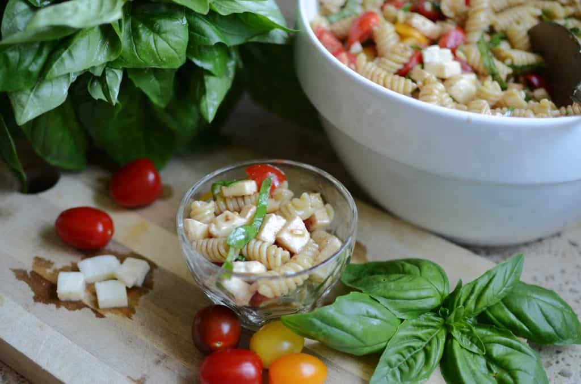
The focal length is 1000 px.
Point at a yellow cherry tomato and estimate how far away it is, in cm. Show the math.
Position in the image: (275, 342)
Edges: (250, 346), (304, 338)
Size in the image = sqrt((304 - 250)^2 + (346 - 338)^2) = 55 px
True size ≈ 2.6 cm
Distance from the camera = focal length * true size / size in the image = 1000 * 2.6 / 55 = 47.3 cm
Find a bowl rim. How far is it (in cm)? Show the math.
Position in the image: (273, 162)
Edges: (177, 221), (357, 212)
Size in the image = sqrt((357 - 177)^2 + (221 - 212)^2) = 180 px
True size ≈ 9.1 cm
Distance from the camera = focal length * true size / size in the image = 1000 * 9.1 / 180 = 50.6 cm
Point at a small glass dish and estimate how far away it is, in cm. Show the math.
Position in the image: (310, 284)
Edges: (200, 286), (354, 202)
Size in the image = sqrt((354 - 200)^2 + (286 - 202)^2) = 175 px
True size ≈ 8.7 cm
Distance from the camera = focal length * true size / size in the image = 1000 * 8.7 / 175 = 49.7 cm
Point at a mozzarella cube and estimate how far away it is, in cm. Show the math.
Position in the image: (99, 268)
Edges: (80, 271), (118, 263)
Size in the image = sqrt((118 - 80)^2 + (271 - 263)^2) = 39 px
True size ≈ 2.0 cm
Distance from the camera = focal length * true size / size in the image = 1000 * 2.0 / 39 = 51.3 cm
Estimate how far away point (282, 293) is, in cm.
47.2
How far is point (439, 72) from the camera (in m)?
0.524
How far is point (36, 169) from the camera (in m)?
0.605
